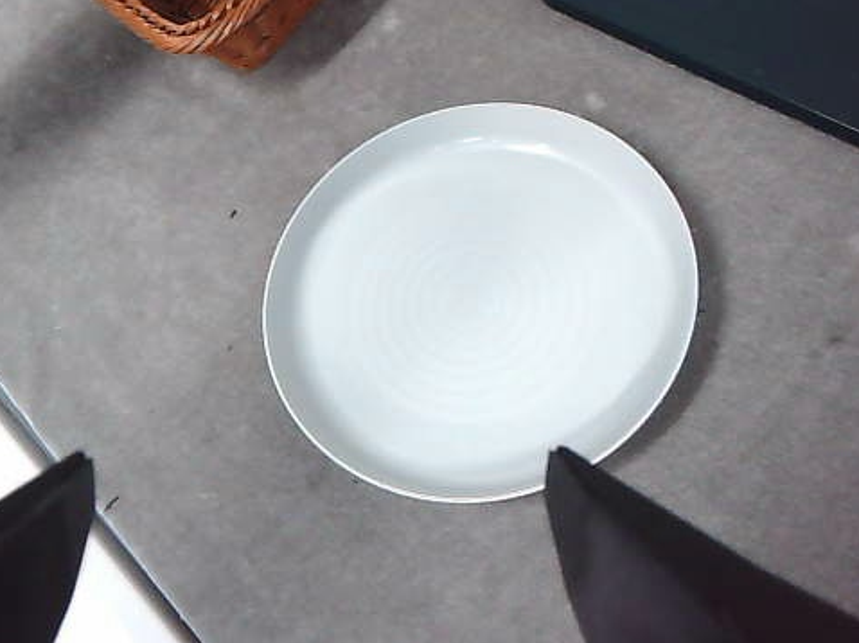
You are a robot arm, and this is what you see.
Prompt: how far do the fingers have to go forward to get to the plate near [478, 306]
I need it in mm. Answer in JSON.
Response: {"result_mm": 225}

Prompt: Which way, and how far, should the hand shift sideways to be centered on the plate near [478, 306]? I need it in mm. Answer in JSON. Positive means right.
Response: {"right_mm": 70}

